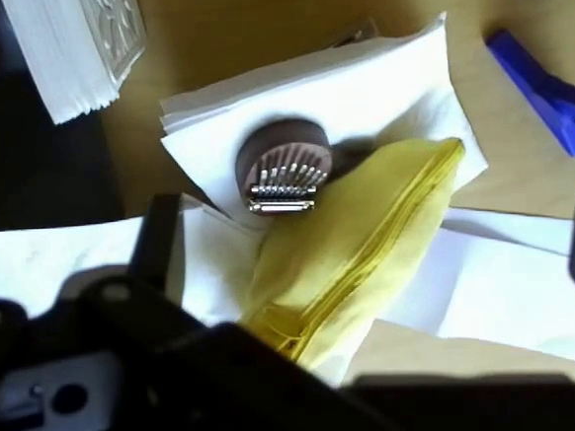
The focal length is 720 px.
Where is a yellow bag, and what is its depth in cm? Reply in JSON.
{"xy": [341, 252], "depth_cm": 41.0}
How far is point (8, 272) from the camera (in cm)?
42.3
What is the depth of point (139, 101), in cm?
44.9
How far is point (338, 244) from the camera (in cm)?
41.1
